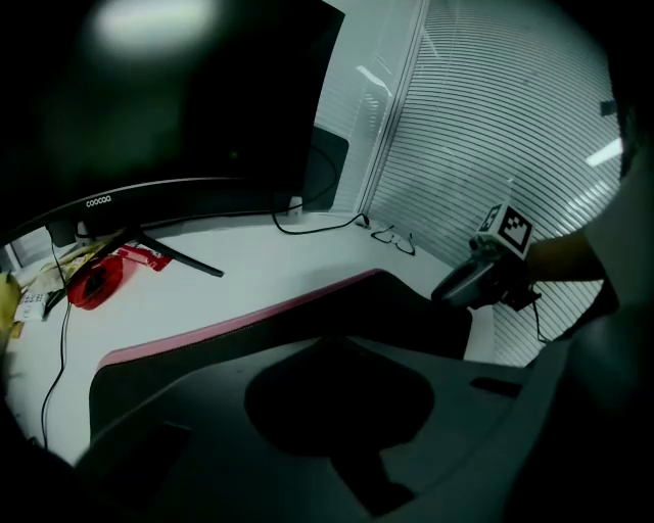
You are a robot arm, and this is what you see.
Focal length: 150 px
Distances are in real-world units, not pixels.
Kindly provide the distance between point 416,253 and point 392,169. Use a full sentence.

As the crow flies, point 416,253 to point 392,169 is 37.9 centimeters.

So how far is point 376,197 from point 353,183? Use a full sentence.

The distance from point 376,197 to point 353,183 is 13.7 centimeters.

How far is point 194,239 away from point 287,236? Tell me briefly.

Straight-line distance, point 194,239 to point 287,236: 19.2 centimeters.

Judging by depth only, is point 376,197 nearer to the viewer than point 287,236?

No

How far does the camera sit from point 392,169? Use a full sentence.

In camera coordinates, point 392,169 has a depth of 56.9 centimeters.

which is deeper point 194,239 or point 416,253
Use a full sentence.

When point 194,239 and point 416,253 are compared by camera distance, the farther is point 416,253.

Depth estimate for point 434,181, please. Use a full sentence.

The photo places point 434,181 at a depth of 46.5 centimeters.

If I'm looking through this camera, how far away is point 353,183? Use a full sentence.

The camera sees point 353,183 at a depth of 59.7 centimeters.

